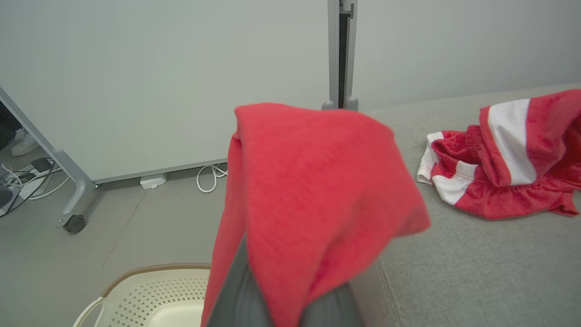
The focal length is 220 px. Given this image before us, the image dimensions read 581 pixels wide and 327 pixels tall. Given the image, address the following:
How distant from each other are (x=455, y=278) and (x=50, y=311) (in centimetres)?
92.0

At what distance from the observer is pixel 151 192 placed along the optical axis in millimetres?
854

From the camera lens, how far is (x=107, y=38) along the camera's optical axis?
0.55 meters

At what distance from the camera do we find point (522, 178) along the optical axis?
0.630ft

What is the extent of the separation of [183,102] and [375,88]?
60.1 centimetres

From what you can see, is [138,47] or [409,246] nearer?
[409,246]

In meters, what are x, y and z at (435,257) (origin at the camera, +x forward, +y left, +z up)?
(0.206, -0.139, -0.090)

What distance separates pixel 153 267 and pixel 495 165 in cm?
57.5

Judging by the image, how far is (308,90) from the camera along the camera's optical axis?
0.69 meters

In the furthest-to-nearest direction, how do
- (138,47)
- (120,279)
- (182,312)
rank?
(138,47)
(182,312)
(120,279)

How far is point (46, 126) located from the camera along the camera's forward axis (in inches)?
26.63

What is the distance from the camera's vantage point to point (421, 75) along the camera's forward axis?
2.227ft

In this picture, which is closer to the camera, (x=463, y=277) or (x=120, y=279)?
(x=463, y=277)

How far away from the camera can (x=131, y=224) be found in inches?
29.40

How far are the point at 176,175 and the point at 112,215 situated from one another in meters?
0.26

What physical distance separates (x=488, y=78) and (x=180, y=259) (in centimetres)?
111.0

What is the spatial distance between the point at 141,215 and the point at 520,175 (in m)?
0.95

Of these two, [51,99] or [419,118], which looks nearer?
[419,118]

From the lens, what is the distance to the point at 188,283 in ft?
1.56

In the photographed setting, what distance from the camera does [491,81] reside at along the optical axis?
703mm

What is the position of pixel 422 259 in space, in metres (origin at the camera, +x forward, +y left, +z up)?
(0.209, -0.129, -0.093)

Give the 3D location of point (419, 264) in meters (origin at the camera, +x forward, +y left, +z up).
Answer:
(0.207, -0.124, -0.097)

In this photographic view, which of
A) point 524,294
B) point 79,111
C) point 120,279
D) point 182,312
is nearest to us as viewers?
point 524,294
